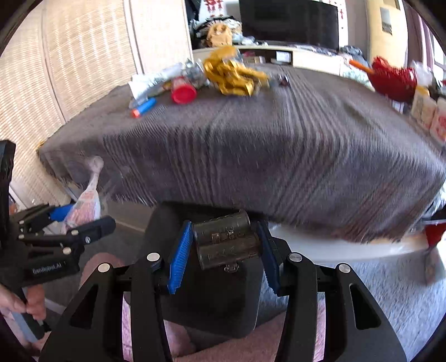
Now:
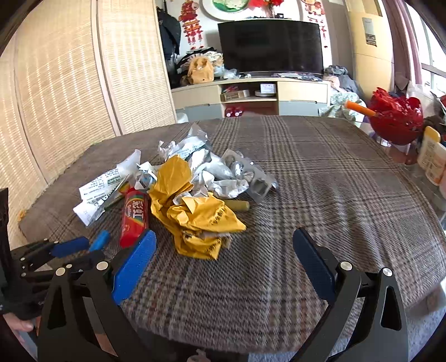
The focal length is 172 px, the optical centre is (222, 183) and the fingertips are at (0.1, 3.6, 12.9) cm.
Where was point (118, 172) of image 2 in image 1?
[162, 75]
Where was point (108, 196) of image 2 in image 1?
[154, 85]
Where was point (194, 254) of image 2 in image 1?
[234, 90]
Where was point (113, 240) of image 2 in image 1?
[159, 103]
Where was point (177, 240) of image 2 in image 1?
[221, 85]
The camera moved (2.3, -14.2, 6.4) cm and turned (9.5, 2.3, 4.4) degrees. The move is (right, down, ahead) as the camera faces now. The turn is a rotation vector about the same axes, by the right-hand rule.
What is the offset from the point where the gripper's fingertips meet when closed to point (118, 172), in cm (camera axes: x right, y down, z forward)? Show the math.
In image 1: (162, 75)
Lens distortion: too large to triangulate
Estimated depth ≈ 24.6 cm
Right of the camera ≈ -17.3 cm
Down from the camera ≈ -1.9 cm
Offset = (right, down, depth) - fingertips = (-17.3, -1.9, 24.6) - (0.1, 3.6, 12.9) = (-17.4, -5.5, 11.7) cm
Would the fingertips close on that exact spot? no
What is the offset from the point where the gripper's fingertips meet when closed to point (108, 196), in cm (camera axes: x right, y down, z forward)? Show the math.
In image 1: (154, 85)
Lens distortion: too large to triangulate
Estimated depth ≈ 21.1 cm
Right of the camera ≈ -16.8 cm
Down from the camera ≈ 1.9 cm
Offset = (right, down, depth) - fingertips = (-16.8, 1.9, 21.1) - (0.1, 3.6, 12.9) = (-16.9, -1.7, 8.2) cm
Would the fingertips close on that exact spot? no
